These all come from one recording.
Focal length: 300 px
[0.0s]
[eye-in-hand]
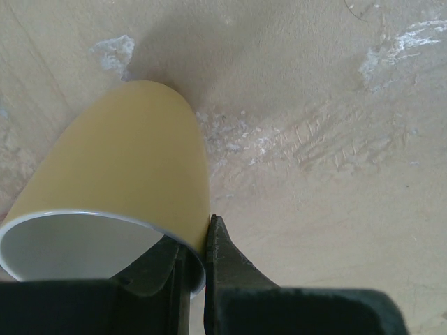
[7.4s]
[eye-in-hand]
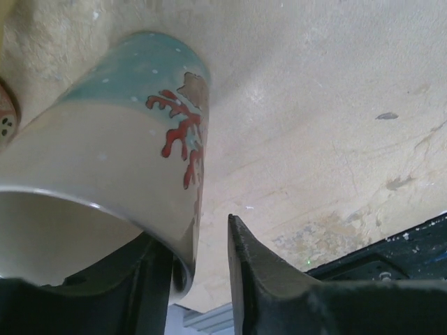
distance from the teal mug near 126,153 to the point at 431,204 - 29.1 centimetres.
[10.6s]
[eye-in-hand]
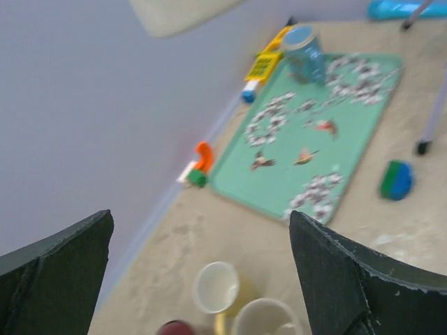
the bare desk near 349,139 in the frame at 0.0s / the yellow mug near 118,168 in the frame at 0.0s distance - 15.3 centimetres.
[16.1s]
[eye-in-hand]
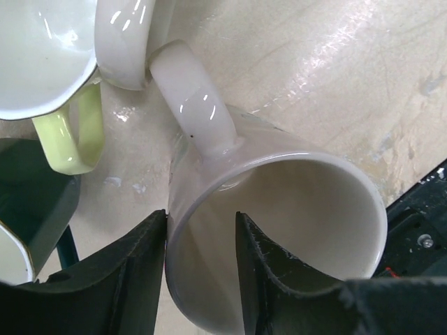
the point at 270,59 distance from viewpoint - 22.6 centimetres.
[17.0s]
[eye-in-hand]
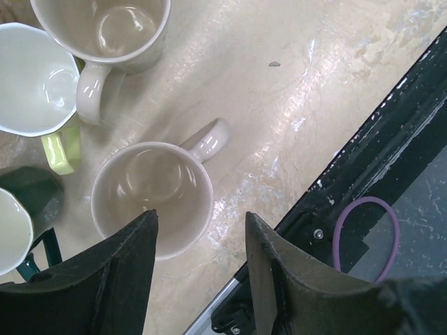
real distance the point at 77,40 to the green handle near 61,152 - 9.3 centimetres.
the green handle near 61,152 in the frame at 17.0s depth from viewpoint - 24.0 centimetres.
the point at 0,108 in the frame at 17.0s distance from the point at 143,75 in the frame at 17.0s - 14.8 centimetres.
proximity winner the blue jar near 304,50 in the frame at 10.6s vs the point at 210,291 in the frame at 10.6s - The point at 210,291 in the frame at 10.6s.
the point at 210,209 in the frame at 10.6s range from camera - 70.1 centimetres.
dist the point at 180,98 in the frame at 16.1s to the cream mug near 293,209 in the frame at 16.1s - 11.2 centimetres.
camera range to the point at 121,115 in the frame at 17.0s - 34.3 centimetres.
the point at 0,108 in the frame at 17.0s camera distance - 23.2 centimetres.
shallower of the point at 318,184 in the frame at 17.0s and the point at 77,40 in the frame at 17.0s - The point at 77,40 in the frame at 17.0s.
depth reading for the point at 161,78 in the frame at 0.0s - 19.2 centimetres.
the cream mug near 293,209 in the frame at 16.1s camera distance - 18.6 centimetres.
